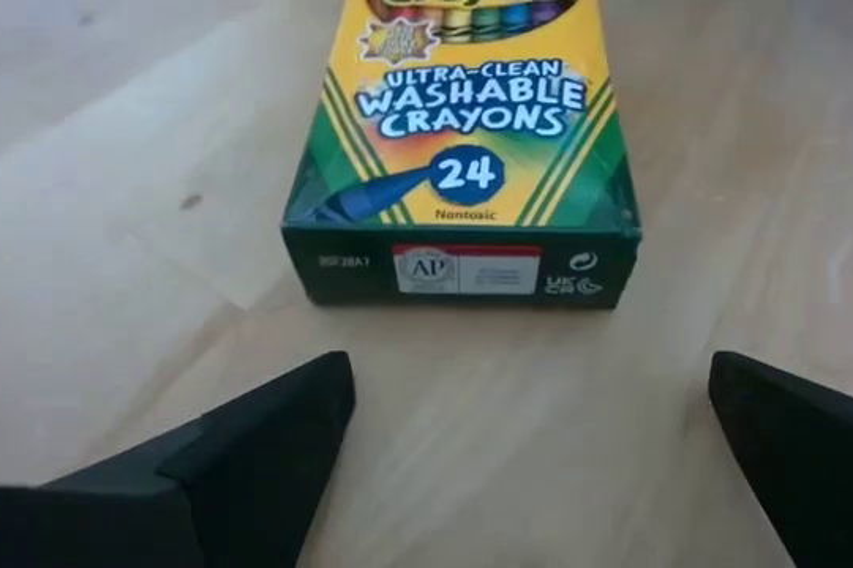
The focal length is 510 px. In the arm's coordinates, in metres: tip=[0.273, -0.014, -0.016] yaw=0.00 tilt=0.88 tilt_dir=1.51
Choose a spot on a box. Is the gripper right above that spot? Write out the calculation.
Box: at (462, 204)
Spot straight below the gripper: (531, 382)
Error right in the image ≈ -0.017 m
Error up in the image ≈ 0.026 m
Image right, in the arm's axes = (cos(yaw), sin(yaw)) = (cos(0.00), sin(0.00)) = (1.000, 0.000)
Image up, in the arm's axes = (-sin(yaw), cos(yaw)) = (0.000, 1.000)
Move = error right · image right + error up · image up = -0.017 · (1.000, 0.000) + 0.026 · (0.000, 1.000) = (-0.017, 0.026) m
New position = tip + move = (0.273, -0.014) + (-0.017, 0.026) = (0.256, 0.012) m
Distance to move = √((-0.017)² + 0.026²) = 0.031 m
Lined up (within 0.02 m)? 0.031 ≥ 0.02, so no
